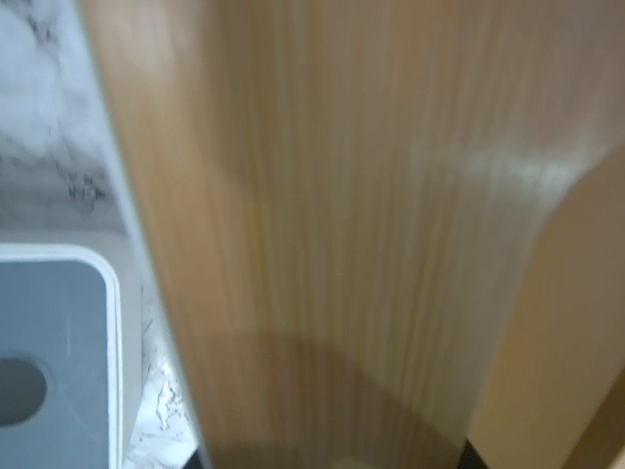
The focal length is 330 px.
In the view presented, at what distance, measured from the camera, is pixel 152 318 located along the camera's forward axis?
0.23 metres

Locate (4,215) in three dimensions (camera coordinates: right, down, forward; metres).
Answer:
(-0.177, -0.011, 0.198)

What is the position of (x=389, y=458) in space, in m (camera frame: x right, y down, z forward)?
(0.013, 0.036, 0.057)

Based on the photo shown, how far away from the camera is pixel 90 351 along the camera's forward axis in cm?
16.5

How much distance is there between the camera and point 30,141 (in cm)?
19.7

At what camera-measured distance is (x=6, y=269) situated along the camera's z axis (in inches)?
5.97

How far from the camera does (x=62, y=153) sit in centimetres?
20.2

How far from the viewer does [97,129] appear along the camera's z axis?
0.20m

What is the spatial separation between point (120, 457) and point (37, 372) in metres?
0.06

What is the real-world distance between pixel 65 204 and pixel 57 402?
0.343ft

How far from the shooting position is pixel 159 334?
9.04 inches

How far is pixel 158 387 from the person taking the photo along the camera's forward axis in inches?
9.23

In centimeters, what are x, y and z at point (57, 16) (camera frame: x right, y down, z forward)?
(-14.7, -11.8, 19.2)

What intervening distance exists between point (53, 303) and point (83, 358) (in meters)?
0.03

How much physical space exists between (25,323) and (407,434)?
7.02 inches

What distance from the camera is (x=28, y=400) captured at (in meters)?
0.16

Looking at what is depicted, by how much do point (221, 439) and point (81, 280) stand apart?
143 millimetres

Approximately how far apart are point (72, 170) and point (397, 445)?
228 mm
